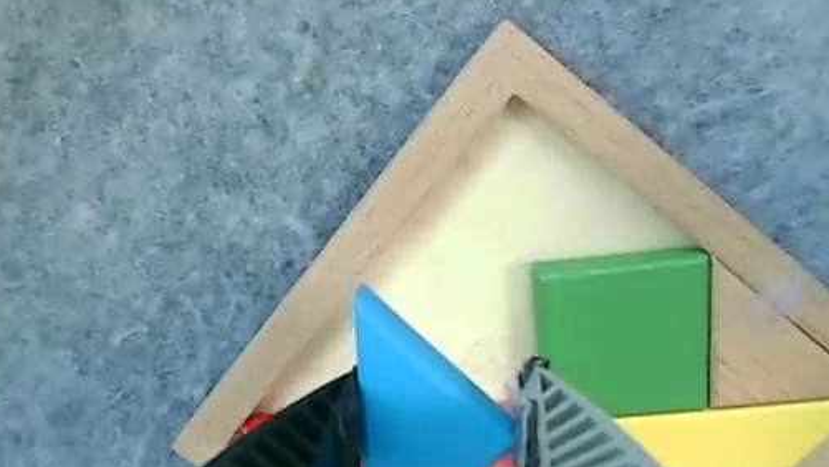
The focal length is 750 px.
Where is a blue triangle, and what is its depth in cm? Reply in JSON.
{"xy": [436, 431], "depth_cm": 13.2}
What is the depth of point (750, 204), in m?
0.156
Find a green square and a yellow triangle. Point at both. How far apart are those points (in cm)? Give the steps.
Green square: pixel (621, 320), depth ~ 15.6 cm
Yellow triangle: pixel (727, 456), depth ~ 16.5 cm
Difference across the image ~ 4.0 cm
Depth difference = 16.5 - 15.6 = 0.9 cm
Straight-line distance = sqrt(difference across the image**2 + depth difference**2) = sqrt(4.0**2 + 0.9**2) = 4.1 cm
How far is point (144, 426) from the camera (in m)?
0.183
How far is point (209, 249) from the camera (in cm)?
16.7
